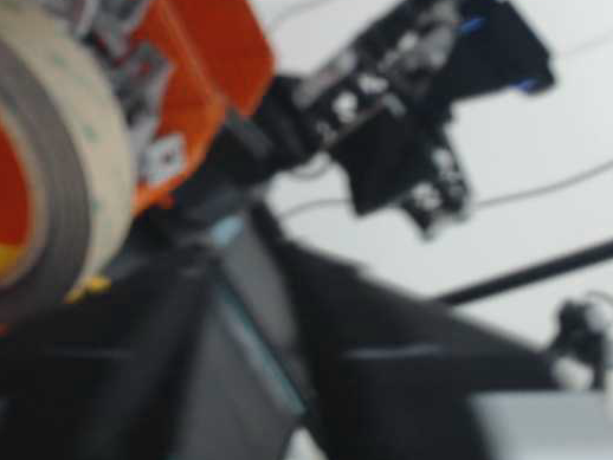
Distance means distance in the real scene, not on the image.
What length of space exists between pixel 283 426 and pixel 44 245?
0.67m

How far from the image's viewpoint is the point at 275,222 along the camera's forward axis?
1.01 m

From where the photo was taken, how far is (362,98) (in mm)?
505

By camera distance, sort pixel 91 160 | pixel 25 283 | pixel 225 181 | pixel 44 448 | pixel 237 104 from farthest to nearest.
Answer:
pixel 225 181, pixel 237 104, pixel 91 160, pixel 25 283, pixel 44 448

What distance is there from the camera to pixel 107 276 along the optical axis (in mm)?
690

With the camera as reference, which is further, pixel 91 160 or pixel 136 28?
pixel 136 28

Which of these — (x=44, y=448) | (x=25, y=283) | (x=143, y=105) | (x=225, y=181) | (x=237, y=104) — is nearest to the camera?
(x=44, y=448)

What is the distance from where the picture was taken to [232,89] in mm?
478

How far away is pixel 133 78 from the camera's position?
1.162ft

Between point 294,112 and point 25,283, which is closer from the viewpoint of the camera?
point 25,283

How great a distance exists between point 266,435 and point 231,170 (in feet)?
0.98

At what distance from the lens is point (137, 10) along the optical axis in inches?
13.52

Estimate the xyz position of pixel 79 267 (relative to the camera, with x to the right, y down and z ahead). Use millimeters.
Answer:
(-45, 7, 147)

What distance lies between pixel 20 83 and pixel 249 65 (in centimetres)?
26.8

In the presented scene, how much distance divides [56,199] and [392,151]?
28.7 cm

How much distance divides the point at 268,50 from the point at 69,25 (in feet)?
0.55

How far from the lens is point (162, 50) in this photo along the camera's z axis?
365 millimetres

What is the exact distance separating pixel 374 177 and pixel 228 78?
11.2cm

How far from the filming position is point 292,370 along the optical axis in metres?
0.91

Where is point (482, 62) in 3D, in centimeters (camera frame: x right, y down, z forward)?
(12.1, -11.6, 52.4)

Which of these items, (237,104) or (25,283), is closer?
(25,283)

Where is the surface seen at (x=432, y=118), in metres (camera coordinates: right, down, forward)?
(0.086, -0.076, 0.517)

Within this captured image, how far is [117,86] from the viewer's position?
351 mm
